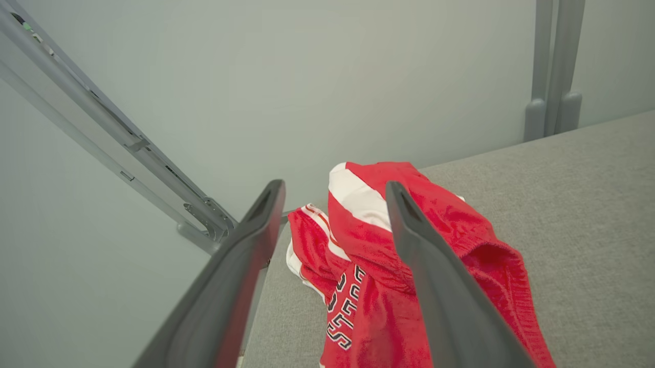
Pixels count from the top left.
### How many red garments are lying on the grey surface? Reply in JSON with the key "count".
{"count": 1}

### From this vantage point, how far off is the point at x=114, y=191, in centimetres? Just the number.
61.3

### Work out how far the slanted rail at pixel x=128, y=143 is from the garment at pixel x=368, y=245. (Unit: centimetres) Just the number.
74.6

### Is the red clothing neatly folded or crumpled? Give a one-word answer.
Crumpled

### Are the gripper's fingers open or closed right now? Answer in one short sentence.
The gripper is open, with a gap between its two fingers.

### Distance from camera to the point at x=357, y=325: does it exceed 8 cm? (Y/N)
Y.

